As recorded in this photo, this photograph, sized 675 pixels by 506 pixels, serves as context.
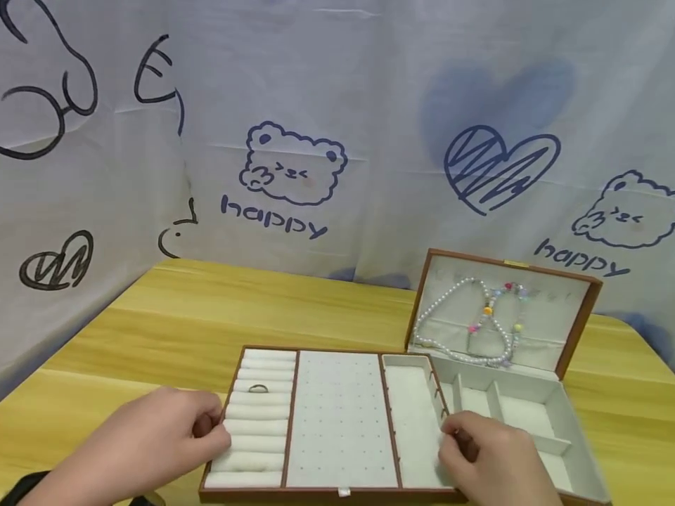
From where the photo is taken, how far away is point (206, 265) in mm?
753

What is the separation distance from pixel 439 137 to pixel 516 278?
0.871 feet

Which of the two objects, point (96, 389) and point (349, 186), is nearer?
point (96, 389)

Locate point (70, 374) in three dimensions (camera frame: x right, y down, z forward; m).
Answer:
(-0.314, 0.159, 0.433)

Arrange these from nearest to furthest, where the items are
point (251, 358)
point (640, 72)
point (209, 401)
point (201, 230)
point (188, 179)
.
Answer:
1. point (209, 401)
2. point (251, 358)
3. point (640, 72)
4. point (188, 179)
5. point (201, 230)

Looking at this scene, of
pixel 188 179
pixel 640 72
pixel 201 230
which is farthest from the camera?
pixel 201 230

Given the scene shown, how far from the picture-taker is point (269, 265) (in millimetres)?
764

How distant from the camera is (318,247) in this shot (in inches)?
28.24

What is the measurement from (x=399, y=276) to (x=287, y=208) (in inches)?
10.90

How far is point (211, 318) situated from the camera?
611mm

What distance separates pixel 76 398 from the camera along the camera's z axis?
0.40 metres

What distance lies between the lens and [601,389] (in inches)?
21.32

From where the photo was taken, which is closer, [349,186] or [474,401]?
[474,401]

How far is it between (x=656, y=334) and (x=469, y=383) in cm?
46.2

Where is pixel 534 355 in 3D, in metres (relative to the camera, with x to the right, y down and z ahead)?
(0.293, 0.168, 0.510)

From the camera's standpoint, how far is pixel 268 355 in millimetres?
386

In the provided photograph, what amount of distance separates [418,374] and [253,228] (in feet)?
1.50

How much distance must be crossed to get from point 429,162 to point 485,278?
229mm

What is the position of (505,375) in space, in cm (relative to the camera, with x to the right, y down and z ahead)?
(25.1, 20.2, 51.4)

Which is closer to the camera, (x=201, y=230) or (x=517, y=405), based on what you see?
(x=517, y=405)

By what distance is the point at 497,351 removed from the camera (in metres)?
0.52

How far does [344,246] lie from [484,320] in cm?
31.3

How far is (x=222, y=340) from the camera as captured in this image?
56.3 centimetres
